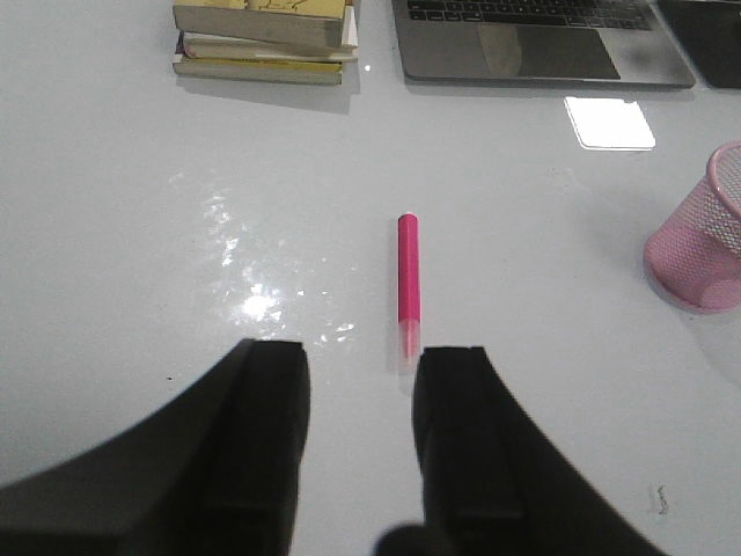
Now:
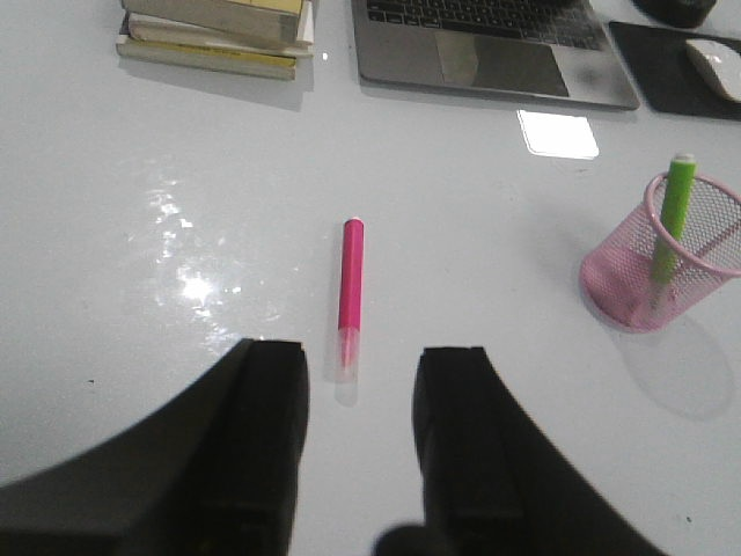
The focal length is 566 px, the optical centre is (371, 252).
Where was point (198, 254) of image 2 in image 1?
[260, 255]
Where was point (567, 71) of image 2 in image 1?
[616, 53]
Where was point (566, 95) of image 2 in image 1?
[617, 78]
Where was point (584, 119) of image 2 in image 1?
[635, 101]
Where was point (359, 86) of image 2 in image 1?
[405, 85]
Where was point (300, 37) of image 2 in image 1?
[345, 41]
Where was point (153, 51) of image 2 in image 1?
[207, 67]
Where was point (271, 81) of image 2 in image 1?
[319, 87]
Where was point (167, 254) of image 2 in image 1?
[231, 257]
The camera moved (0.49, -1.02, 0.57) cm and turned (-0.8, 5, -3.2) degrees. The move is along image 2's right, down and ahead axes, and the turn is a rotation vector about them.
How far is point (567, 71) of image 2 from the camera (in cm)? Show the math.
In image 1: (616, 53)
Lens distortion: small
Without the rotation = (616, 53) rotated by (0.8, -5, 3.2) degrees = (571, 63)
Shift in y = 63 - 71 = -8 px, too small to triangulate
Depth by eye ≈ 61.2 cm
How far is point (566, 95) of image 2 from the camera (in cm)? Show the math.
In image 1: (617, 78)
Lens distortion: small
Without the rotation = (617, 78) rotated by (0.8, -5, 3.2) degrees = (570, 88)
Shift in y = 88 - 95 = -7 px, too small to triangulate
Depth by eye ≈ 58.8 cm
